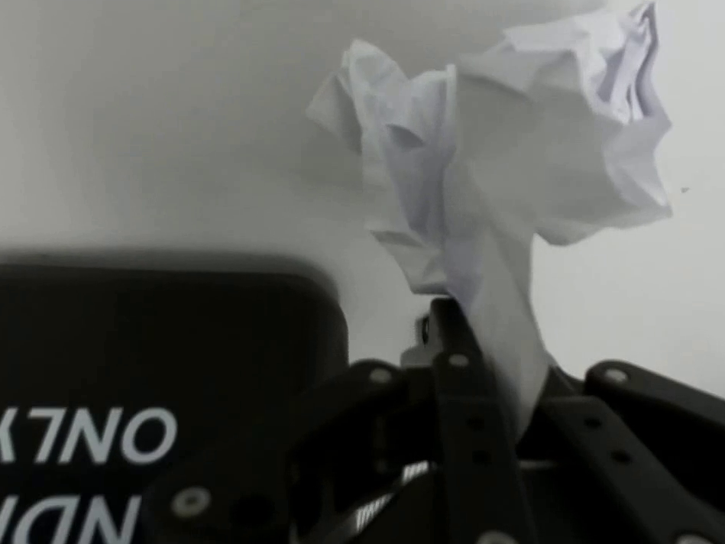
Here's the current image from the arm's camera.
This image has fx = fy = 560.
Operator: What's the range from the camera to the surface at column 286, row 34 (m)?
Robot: Approximately 0.169 metres
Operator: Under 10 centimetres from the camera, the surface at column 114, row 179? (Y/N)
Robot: N
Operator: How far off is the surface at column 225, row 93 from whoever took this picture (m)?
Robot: Approximately 0.183 metres
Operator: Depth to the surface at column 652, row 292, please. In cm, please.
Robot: Approximately 26.2 centimetres
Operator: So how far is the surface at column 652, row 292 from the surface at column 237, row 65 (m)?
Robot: Approximately 0.207 metres
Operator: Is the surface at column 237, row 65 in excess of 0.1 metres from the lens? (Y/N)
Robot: Y
